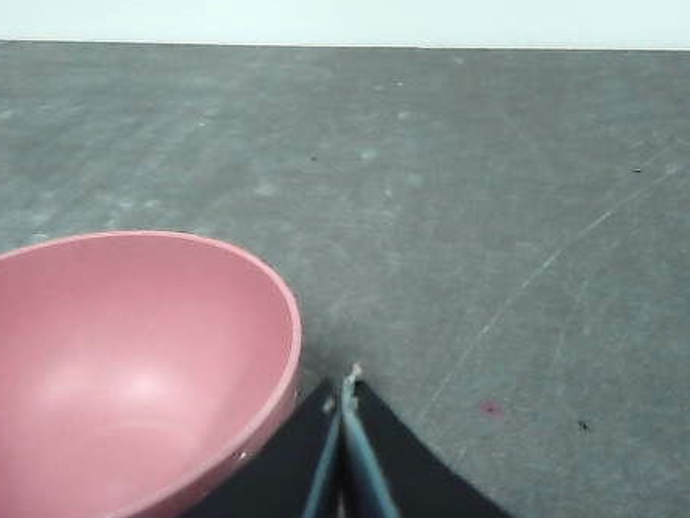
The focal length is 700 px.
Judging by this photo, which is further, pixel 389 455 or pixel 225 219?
pixel 225 219

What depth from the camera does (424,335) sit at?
13.36 inches

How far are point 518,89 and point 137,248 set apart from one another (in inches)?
17.53

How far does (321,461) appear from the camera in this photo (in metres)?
0.10

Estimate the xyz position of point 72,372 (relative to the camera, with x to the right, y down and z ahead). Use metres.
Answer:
(-0.110, 0.046, 0.283)

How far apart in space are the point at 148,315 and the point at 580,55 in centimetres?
57.2

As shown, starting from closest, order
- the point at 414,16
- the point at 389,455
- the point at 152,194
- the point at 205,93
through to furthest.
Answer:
the point at 389,455
the point at 152,194
the point at 205,93
the point at 414,16

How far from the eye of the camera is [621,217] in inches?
16.85

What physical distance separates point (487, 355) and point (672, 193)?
0.687 ft

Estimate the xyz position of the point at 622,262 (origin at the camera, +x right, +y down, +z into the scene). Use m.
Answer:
(0.153, 0.002, 0.386)

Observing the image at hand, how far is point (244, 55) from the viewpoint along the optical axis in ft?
2.44

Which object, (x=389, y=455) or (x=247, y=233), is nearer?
(x=389, y=455)

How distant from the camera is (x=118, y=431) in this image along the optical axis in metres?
0.28

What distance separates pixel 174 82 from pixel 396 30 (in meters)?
0.24

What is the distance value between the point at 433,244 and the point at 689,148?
230 millimetres

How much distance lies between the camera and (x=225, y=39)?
2.570 ft

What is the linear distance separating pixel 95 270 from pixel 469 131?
0.35 m

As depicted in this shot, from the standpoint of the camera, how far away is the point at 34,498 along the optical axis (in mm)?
253

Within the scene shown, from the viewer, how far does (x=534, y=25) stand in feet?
2.38

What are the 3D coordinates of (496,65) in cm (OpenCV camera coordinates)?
(14.8, -18.9, 68.5)

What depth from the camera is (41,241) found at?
42.7 cm

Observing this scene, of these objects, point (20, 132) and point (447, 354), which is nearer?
point (447, 354)

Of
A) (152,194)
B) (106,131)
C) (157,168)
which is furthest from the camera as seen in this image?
(106,131)
